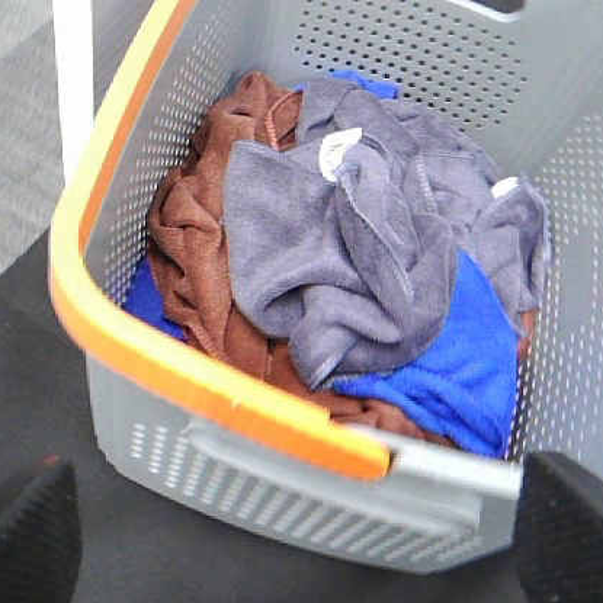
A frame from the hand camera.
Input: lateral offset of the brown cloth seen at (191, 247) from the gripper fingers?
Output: Left: 55 mm.
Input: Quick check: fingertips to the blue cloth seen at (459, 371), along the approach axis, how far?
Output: About 267 mm.
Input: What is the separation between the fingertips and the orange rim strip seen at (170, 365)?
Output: About 126 mm.
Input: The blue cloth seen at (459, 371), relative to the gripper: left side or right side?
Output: Right.
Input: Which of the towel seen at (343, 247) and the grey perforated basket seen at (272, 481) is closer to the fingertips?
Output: The grey perforated basket.
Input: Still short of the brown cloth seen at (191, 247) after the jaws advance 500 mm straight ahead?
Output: Nope.
